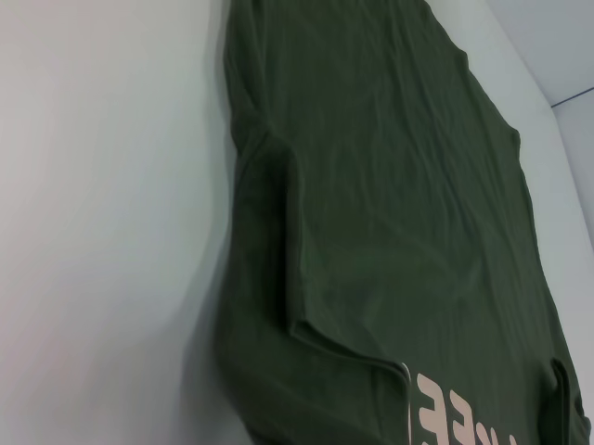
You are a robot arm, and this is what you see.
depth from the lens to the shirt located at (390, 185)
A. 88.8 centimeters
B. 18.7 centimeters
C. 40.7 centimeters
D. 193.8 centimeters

C.

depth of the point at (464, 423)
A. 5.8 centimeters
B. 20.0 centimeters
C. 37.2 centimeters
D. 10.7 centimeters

C.

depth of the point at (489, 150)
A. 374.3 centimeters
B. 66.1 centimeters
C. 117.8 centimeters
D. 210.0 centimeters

B.

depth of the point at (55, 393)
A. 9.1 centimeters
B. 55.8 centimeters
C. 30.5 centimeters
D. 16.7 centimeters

D.

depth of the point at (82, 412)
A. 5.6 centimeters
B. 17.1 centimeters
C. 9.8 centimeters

B.

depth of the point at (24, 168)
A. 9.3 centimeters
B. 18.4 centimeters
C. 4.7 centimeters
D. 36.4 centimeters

B.

